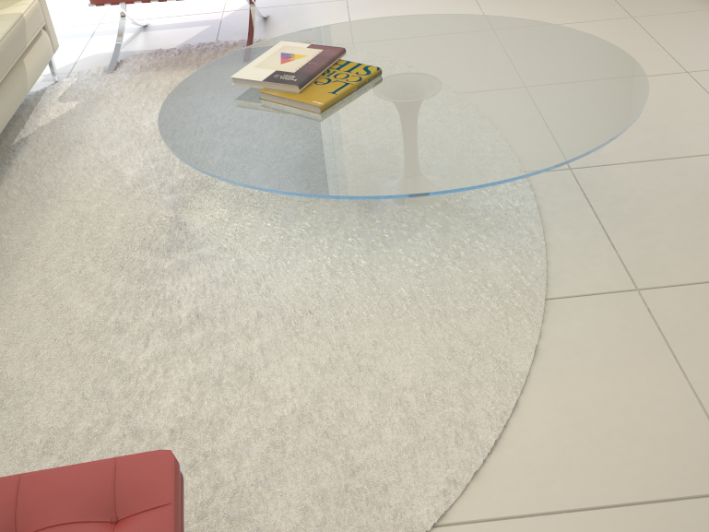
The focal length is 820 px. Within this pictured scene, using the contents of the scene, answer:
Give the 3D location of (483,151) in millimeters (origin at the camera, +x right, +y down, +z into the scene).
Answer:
(350, -310, 2193)

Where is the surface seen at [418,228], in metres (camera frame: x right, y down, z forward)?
(0.21, -0.12, 2.63)

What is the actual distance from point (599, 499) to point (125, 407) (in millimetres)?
1166

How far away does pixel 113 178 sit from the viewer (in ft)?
10.1

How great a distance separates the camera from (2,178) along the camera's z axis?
3.15 m

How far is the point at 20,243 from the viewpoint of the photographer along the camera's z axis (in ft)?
9.08

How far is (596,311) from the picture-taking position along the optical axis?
7.35 feet

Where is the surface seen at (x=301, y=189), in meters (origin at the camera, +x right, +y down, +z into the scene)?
(-0.14, -0.20, 2.11)

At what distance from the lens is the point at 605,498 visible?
1.75 m

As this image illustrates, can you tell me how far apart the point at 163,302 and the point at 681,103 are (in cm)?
215

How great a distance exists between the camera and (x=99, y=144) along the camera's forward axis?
3.33 m

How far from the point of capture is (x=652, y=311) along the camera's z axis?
222cm

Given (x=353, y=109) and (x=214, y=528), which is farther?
(x=353, y=109)

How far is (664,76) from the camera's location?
11.2ft

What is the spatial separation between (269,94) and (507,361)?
1125mm

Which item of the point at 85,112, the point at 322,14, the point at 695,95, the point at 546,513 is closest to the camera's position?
the point at 546,513

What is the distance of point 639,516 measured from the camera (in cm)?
171

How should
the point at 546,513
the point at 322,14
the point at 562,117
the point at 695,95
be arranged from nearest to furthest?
the point at 546,513 < the point at 562,117 < the point at 695,95 < the point at 322,14

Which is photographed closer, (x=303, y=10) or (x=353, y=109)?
(x=353, y=109)

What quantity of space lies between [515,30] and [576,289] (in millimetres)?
1073

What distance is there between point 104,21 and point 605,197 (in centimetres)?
316

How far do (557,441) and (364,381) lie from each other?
1.64 ft

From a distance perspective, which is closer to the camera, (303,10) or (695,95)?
(695,95)
